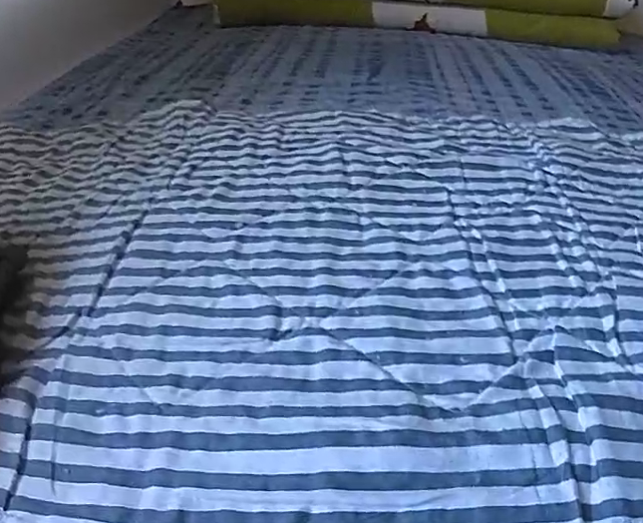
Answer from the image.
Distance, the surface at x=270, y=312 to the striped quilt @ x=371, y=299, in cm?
about 6.1cm
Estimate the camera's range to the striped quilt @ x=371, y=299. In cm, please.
about 36.9cm
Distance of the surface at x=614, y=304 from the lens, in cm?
about 35.8cm
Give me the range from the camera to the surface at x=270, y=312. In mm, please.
about 361mm
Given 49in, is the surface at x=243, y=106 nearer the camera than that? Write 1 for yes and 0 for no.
1
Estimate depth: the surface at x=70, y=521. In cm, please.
about 23.9cm
